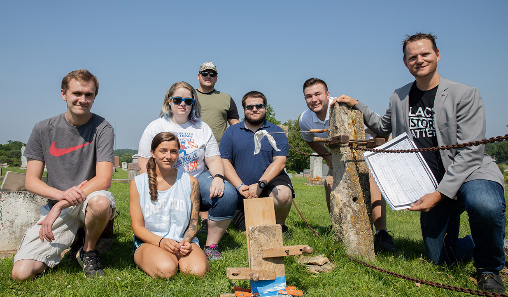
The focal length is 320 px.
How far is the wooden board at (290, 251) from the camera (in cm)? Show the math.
Endpoints: (261, 253), (312, 248)
Real span ≈ 35.5 cm
Apparent span = sqrt((312 - 261)^2 + (253 - 248)^2) = 51 px
Depth = focal length * real span / apparent span = 320 * 35.5 / 51 = 222.7 cm
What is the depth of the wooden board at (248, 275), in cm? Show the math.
Endpoints: (226, 272), (275, 276)
Real span ≈ 34.5 cm
Apparent span = sqrt((275 - 226)^2 + (276 - 272)^2) = 49 px
Depth = focal length * real span / apparent span = 320 * 34.5 / 49 = 225.3 cm
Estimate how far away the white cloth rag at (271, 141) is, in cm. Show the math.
Endpoints: (254, 150), (280, 150)
Real span ≈ 30.0 cm
Apparent span = 280 - 254 = 26 px
Depth = focal length * real span / apparent span = 320 * 30.0 / 26 = 369.2 cm
